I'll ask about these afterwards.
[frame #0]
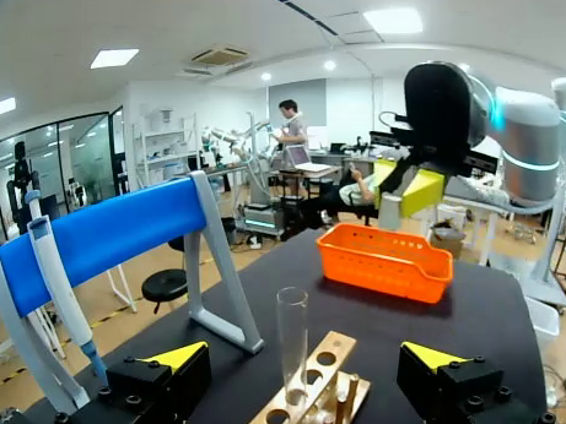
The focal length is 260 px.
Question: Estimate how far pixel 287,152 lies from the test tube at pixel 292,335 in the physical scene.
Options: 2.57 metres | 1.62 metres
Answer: 2.57 metres

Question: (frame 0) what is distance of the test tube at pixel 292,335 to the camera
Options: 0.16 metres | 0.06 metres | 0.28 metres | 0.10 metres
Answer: 0.16 metres

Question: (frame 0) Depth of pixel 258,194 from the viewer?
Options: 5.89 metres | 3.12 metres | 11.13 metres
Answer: 3.12 metres

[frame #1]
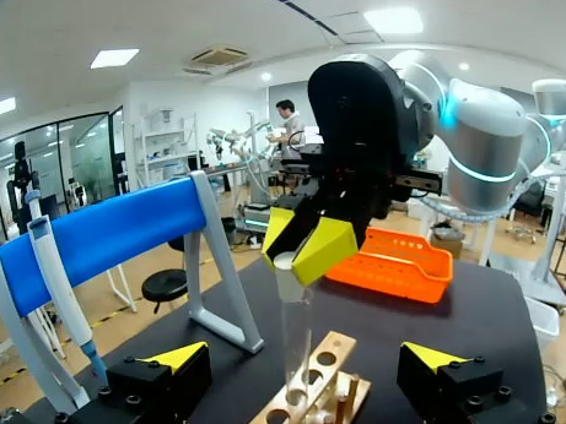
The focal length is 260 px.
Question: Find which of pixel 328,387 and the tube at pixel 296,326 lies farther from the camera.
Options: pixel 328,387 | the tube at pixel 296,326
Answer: pixel 328,387

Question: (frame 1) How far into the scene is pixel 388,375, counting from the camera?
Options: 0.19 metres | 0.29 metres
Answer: 0.29 metres

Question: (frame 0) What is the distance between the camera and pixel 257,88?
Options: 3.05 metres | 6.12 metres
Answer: 6.12 metres

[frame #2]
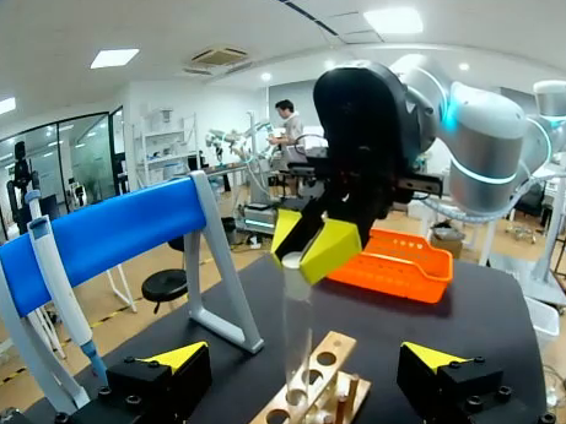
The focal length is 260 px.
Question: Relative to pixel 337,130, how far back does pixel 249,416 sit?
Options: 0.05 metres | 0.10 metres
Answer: 0.05 metres

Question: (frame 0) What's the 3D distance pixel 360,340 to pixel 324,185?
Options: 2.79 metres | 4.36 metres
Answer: 2.79 metres

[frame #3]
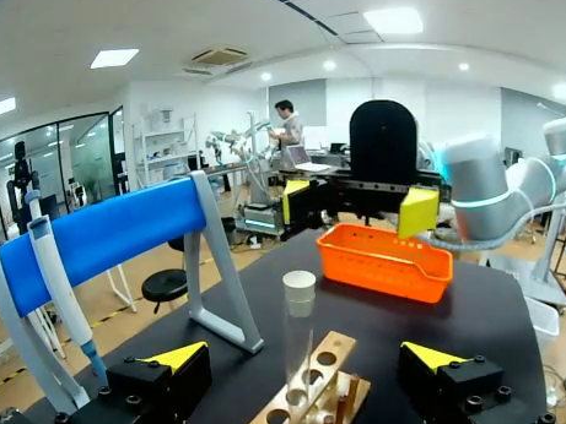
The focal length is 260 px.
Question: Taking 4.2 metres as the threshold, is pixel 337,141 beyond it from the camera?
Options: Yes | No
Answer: Yes

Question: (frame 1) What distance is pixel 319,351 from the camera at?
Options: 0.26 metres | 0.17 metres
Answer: 0.26 metres

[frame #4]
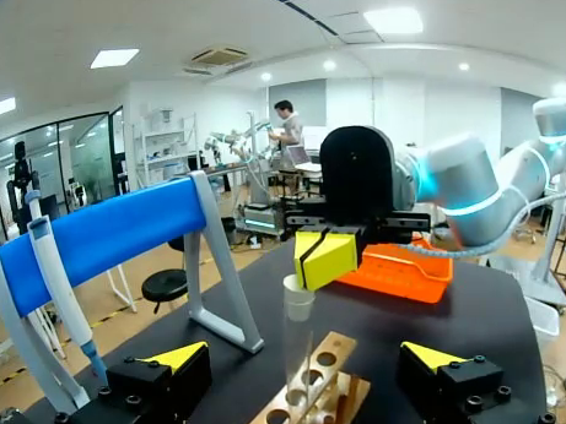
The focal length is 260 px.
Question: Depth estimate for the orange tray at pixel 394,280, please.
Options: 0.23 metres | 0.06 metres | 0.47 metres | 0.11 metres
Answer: 0.47 metres

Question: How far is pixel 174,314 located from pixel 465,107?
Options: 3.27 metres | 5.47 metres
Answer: 5.47 metres

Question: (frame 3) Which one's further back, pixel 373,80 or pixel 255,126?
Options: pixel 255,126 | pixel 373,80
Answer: pixel 373,80

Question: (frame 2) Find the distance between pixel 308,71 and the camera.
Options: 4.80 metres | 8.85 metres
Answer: 4.80 metres

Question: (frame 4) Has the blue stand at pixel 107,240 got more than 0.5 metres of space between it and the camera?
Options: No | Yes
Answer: No

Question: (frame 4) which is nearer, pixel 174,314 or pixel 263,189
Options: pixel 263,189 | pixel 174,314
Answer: pixel 174,314

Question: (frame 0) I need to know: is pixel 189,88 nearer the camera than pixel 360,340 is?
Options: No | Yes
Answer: No

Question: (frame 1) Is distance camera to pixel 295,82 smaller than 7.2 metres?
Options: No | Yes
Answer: Yes

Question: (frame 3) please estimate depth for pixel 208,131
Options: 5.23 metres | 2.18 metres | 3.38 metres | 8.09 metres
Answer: 5.23 metres

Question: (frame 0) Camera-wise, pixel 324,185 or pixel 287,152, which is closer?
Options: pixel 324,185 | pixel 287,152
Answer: pixel 287,152

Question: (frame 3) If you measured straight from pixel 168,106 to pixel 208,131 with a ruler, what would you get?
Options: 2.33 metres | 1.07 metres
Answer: 1.07 metres

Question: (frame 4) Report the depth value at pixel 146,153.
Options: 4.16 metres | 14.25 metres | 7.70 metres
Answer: 4.16 metres

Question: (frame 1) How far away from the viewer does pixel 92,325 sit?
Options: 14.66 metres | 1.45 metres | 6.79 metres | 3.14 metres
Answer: 1.45 metres

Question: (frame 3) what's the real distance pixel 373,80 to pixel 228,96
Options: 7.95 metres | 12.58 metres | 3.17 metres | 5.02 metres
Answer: 3.17 metres

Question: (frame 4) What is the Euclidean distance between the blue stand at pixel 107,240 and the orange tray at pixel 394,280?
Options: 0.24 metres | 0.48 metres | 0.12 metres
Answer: 0.48 metres

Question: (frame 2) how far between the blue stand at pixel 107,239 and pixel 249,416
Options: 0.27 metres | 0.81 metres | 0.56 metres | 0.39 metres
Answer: 0.27 metres

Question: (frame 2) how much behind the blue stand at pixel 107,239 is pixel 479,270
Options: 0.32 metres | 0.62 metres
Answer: 0.32 metres

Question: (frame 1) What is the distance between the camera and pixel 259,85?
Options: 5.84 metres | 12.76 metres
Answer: 5.84 metres

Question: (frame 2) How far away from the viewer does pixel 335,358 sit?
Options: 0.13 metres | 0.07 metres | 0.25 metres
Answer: 0.25 metres

